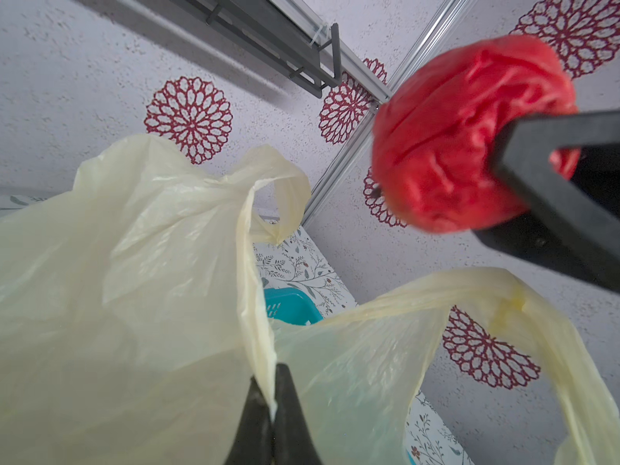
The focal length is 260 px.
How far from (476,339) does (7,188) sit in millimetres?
894

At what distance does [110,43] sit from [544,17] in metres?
0.745

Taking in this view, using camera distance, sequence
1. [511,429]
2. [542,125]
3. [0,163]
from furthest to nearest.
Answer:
[511,429], [0,163], [542,125]

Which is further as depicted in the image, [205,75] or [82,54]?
[205,75]

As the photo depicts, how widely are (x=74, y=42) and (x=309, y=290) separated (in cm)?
56.9

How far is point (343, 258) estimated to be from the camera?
840mm

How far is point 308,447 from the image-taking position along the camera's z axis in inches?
2.48

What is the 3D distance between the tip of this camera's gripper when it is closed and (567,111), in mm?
132

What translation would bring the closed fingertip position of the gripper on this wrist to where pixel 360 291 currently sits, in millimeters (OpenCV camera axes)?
(156, 113, 704)

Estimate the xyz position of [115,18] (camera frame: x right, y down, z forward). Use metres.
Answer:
(-0.263, -0.272, 0.318)

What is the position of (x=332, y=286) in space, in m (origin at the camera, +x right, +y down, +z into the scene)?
(0.051, 0.130, 0.687)

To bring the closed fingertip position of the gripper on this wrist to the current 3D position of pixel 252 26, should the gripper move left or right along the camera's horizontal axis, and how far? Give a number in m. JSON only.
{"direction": "left", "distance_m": 0.057}

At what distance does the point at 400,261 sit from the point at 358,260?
12.2cm

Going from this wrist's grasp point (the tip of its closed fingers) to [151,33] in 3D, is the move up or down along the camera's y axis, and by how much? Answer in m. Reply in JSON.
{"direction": "up", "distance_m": 0.324}

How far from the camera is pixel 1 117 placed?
0.307m

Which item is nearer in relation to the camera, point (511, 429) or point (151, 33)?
point (151, 33)

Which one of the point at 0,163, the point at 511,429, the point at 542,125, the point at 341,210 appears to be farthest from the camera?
the point at 341,210

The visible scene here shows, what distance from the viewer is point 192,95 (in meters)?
0.440

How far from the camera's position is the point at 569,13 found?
52.1 cm

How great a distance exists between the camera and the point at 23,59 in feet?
0.944

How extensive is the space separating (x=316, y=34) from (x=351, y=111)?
241mm

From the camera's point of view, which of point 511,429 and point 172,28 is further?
point 511,429

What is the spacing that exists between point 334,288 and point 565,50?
0.608 m

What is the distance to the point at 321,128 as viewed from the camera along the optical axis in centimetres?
66.1

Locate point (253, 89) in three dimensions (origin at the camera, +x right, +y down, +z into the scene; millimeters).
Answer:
(-113, -262, 498)

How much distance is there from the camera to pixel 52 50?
0.299 m

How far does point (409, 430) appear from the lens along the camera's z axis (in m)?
0.510
